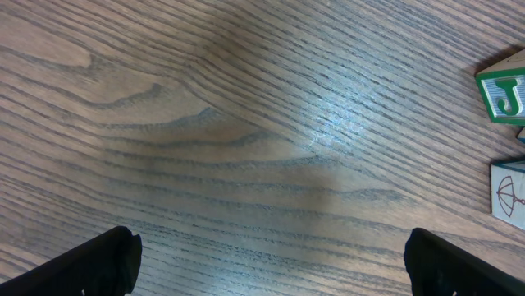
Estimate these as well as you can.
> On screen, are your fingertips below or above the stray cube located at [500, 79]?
below
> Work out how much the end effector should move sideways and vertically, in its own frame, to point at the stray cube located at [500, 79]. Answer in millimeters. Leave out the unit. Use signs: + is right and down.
(114, -46)
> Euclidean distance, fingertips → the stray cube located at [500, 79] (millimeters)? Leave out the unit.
136
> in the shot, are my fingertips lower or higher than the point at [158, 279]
higher
